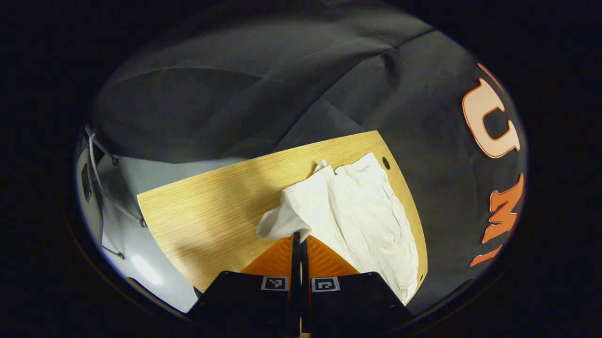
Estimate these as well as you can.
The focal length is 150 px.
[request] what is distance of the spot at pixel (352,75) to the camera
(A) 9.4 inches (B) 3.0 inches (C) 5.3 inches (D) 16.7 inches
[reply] D
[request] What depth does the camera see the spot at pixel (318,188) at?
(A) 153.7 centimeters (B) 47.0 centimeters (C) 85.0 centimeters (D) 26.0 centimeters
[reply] D
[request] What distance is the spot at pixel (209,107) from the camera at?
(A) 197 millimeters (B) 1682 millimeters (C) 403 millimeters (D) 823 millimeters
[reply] C
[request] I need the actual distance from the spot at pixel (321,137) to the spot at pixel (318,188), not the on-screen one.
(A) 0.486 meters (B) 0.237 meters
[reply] A
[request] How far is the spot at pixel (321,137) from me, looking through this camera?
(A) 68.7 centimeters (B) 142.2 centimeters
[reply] A
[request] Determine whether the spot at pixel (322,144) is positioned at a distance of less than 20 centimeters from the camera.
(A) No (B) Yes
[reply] A
